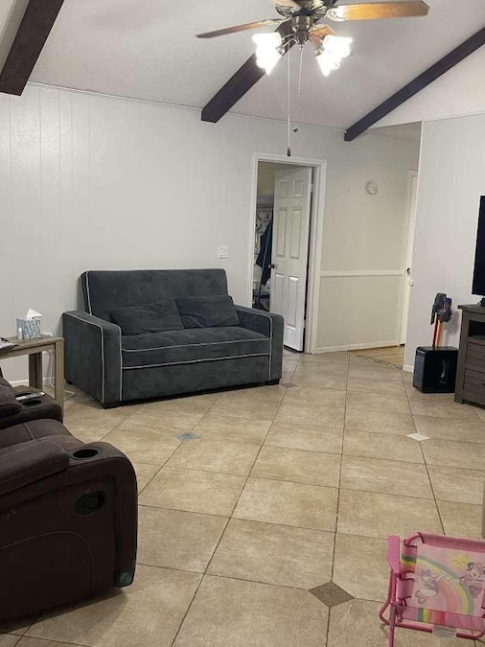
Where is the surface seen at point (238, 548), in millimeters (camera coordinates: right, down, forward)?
(-20, 1002, 2650)

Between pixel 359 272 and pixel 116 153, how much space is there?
3082 mm

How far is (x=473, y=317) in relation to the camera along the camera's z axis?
15.5ft

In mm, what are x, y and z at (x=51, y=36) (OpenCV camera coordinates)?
(-1342, -2012, 4058)

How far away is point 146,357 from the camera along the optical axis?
449 centimetres

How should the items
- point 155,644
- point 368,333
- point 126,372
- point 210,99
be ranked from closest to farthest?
point 155,644
point 126,372
point 210,99
point 368,333

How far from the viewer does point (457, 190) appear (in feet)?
17.4

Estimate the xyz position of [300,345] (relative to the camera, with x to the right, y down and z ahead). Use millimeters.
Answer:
(650, 245, 6618)

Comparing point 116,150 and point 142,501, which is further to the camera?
point 116,150

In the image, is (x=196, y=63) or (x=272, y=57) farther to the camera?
(x=196, y=63)

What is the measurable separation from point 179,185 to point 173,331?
1417 millimetres

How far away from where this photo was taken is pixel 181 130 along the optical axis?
5382mm

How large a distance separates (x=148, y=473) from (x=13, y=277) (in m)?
2.21

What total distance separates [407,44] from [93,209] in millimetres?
2971

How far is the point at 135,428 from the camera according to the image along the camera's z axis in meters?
4.06

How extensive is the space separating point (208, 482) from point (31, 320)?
1875 mm

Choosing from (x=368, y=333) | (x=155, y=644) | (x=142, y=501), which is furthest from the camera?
(x=368, y=333)

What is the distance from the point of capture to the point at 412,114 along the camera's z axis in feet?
18.5

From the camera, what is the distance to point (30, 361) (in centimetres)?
435

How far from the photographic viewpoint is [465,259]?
17.4 feet

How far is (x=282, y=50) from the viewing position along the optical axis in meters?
3.27

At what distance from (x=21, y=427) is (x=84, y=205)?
2.69 metres

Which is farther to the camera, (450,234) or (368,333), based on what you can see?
(368,333)
